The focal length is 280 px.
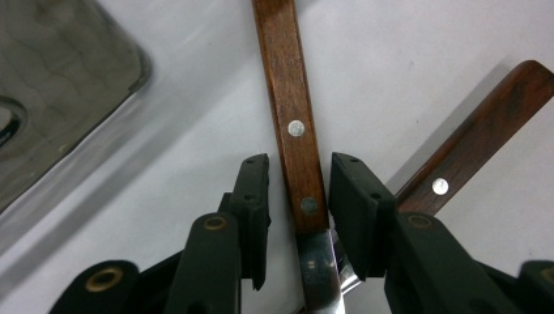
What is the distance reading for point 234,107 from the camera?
11.2 centimetres

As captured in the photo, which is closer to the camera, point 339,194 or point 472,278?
point 472,278

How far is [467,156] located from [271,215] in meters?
0.07

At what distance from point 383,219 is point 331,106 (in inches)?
2.24

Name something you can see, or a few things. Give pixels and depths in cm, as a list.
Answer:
- knife handle (295,123): 10.1 cm

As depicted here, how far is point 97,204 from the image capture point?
0.356 feet

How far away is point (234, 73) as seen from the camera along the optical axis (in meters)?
0.11

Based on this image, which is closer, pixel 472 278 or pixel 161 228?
pixel 472 278

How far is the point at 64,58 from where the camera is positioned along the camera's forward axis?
73mm

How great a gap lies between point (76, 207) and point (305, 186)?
0.09 metres

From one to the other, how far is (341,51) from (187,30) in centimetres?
6.3

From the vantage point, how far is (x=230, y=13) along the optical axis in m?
0.12

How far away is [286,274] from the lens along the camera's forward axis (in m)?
0.11

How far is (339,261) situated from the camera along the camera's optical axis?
0.338 feet

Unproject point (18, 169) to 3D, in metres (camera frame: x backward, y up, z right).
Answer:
(-0.093, -0.004, -0.085)

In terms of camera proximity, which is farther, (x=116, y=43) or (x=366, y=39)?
(x=366, y=39)

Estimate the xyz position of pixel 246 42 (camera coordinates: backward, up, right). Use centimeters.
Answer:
(-11.4, 4.6, -1.2)

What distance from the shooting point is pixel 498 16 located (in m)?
0.12
